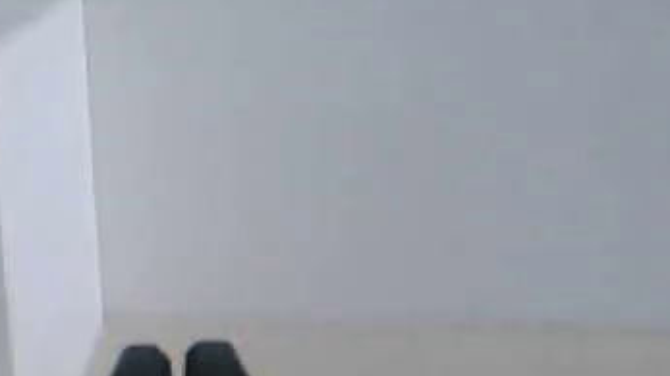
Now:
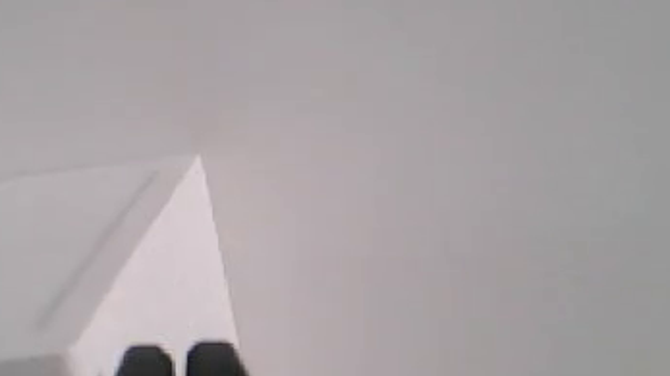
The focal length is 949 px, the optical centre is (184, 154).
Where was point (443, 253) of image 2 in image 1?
[271, 103]
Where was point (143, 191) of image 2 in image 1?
[31, 11]
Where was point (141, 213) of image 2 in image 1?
[29, 19]
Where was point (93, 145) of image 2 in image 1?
out of view
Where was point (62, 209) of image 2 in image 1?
out of view
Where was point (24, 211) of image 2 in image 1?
out of view
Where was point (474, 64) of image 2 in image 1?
out of view
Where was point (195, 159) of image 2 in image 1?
out of view
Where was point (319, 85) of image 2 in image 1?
out of view
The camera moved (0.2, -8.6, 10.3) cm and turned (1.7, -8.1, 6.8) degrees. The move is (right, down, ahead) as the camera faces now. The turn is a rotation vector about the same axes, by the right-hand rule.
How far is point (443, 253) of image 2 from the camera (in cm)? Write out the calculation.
Same point in image 1: (271, 103)
Lens distortion: small
With the camera's turn undone = (271, 103) rotated by (-1.7, 8.1, -6.8) degrees = (403, 112)
Disparity in y = 112 - 253 = -141 px
Pixels from centre = 112 - 154 = -42 px
Depth = (focal length * move down - pixels from centre * move ahead) / disparity = (949 * (-8.6) - (-42) * 10.3) / (-141) = (-8161.4 - (-432.6)) / (-141) = -7728.8 / (-141) = 54.8 cm
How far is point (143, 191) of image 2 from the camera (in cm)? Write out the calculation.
Same point in image 1: (31, 11)
Lens distortion: small
With the camera's turn undone = (31, 11) rotated by (-1.7, 8.1, -6.8) degrees = (153, 52)
Disparity in y = 52 - 191 = -139 px
Pixels from centre = 52 - 154 = -102 px
Depth = (focal length * move down - pixels from centre * move ahead) / disparity = (949 * (-8.6) - (-102) * 10.3) / (-139) = (-8161.4 - (-1050.6)) / (-139) = -7110.8 / (-139) = 51.2 cm
